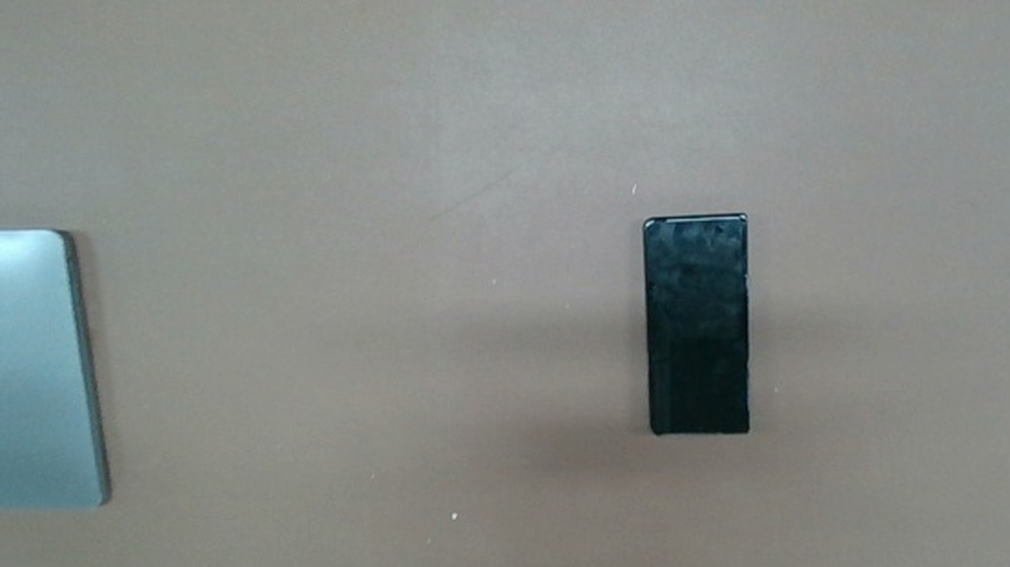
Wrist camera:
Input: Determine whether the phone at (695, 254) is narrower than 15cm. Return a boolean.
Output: true
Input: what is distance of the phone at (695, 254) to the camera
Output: 48.9cm
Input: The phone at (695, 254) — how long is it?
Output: 15.5cm
